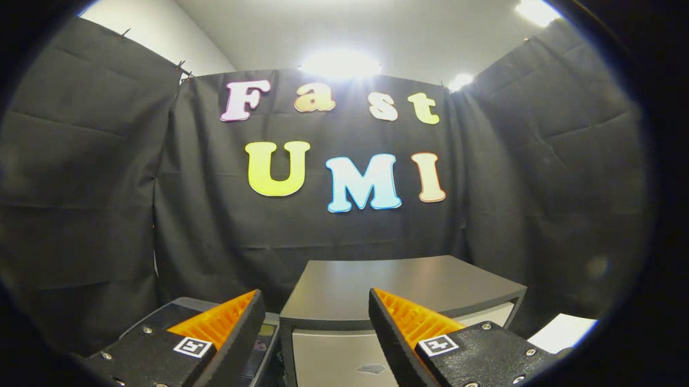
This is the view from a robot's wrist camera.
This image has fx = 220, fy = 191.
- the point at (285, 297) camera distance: 913 mm
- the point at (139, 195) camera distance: 687 mm
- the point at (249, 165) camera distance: 1026 mm
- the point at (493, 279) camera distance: 318 mm
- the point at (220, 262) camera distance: 881 mm
